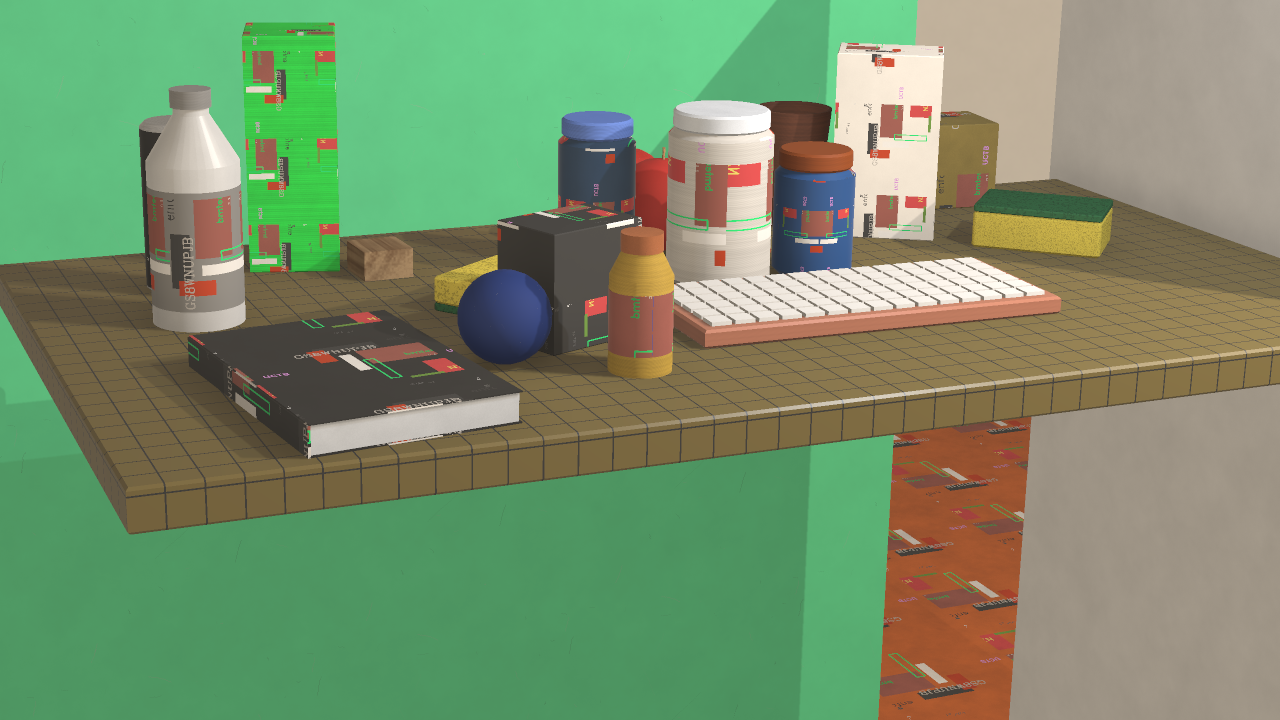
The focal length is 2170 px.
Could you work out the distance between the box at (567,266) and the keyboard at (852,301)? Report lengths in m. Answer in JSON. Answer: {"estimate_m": 0.24}
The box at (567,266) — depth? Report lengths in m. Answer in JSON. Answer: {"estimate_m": 1.54}
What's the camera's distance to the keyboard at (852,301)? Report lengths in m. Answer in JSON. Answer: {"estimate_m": 1.64}
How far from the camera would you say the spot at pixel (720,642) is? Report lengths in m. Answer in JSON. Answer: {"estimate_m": 2.54}
